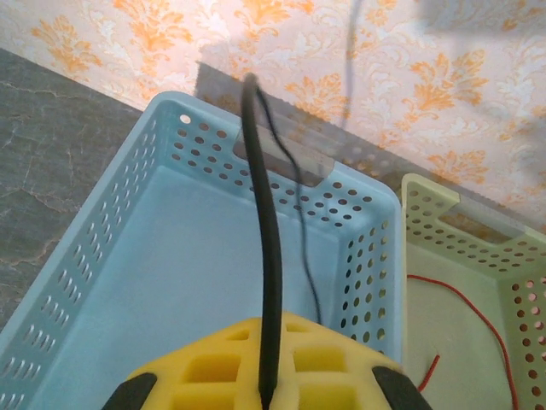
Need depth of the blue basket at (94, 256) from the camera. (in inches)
I'd say 8.6in.
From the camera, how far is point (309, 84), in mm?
Maybe 268mm.
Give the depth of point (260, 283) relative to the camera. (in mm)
The camera is 286mm from point (260, 283).
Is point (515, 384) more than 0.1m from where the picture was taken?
yes
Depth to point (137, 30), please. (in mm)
Looks like 261mm.
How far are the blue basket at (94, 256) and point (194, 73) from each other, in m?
My estimate is 0.167m.
